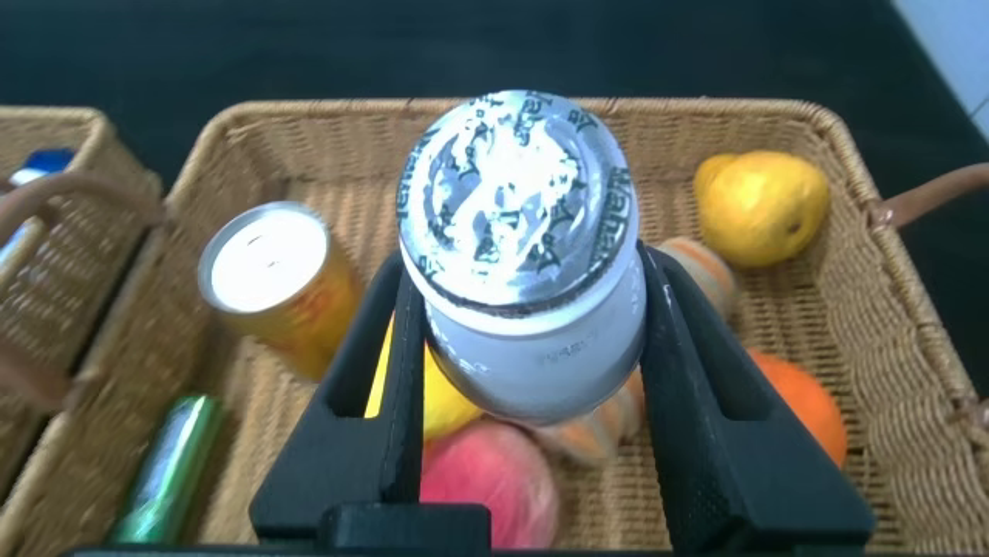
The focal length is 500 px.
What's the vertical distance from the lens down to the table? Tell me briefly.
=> It's 7.1 cm up.
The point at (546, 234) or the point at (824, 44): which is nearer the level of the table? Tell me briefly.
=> The point at (824, 44) is lower.
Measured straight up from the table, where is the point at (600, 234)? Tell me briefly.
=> Its height is 3.2 cm.
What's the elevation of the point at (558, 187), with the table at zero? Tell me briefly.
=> Its height is 3.8 cm.
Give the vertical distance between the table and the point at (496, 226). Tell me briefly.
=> It's 3.4 cm up.
